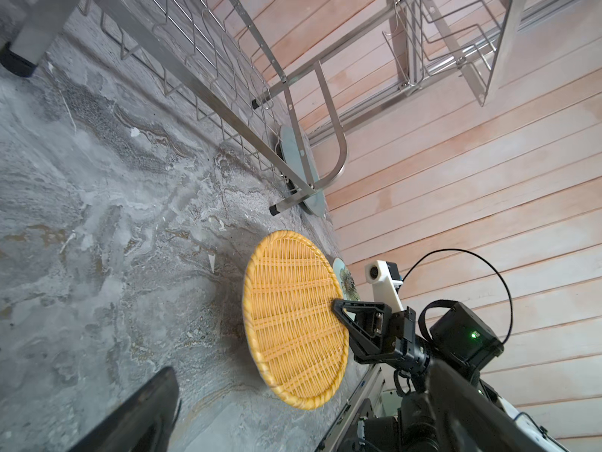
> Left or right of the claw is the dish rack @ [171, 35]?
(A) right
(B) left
(B) left
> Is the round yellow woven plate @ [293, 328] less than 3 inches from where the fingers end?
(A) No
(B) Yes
(A) No
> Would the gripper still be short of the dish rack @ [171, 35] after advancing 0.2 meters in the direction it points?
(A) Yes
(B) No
(A) Yes
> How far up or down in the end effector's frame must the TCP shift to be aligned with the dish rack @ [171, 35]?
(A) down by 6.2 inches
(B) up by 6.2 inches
(B) up by 6.2 inches
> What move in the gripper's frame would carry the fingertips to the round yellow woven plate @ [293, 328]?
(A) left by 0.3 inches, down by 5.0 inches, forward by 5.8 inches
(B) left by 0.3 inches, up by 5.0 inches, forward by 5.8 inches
(A) left by 0.3 inches, down by 5.0 inches, forward by 5.8 inches
